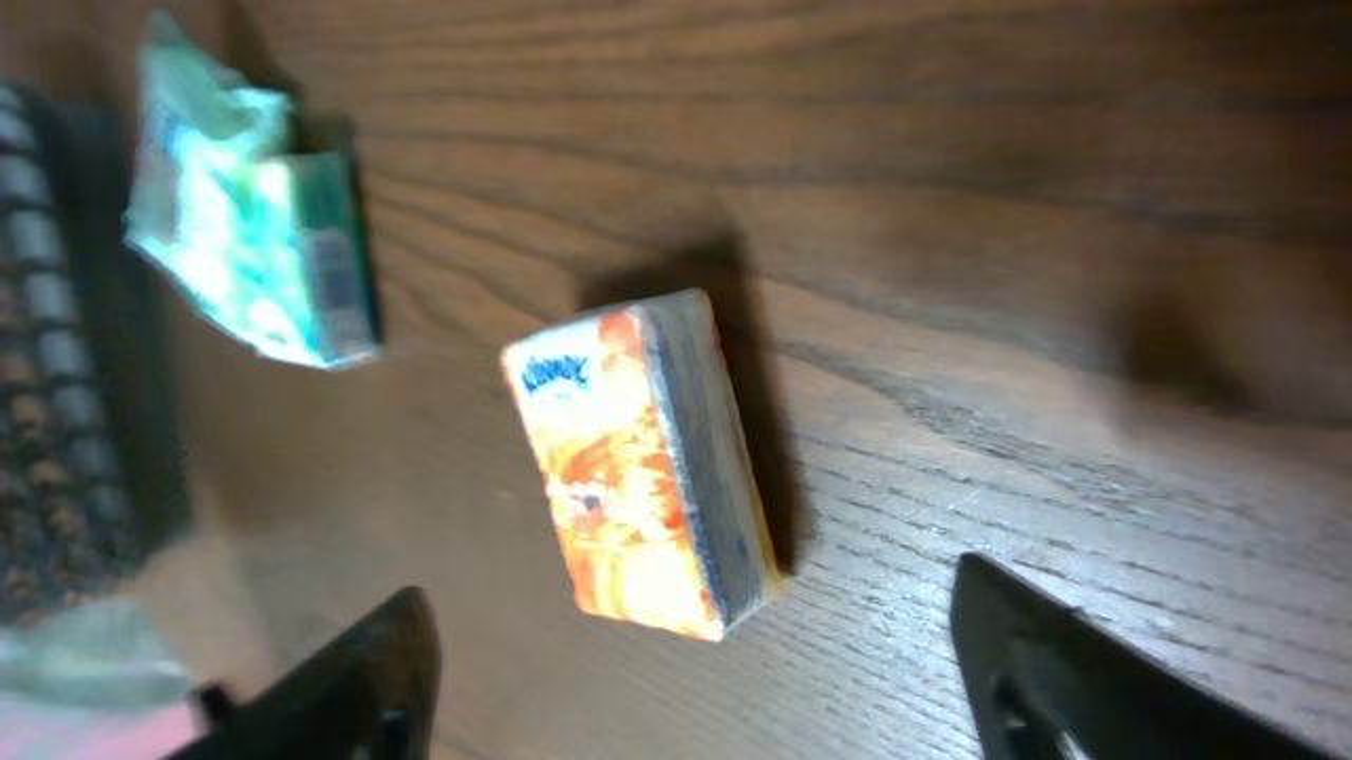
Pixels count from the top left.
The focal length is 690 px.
(1) How long do you think the orange Kleenex pack located at (617, 378) is? No need to be exact.
Solution: 7 centimetres
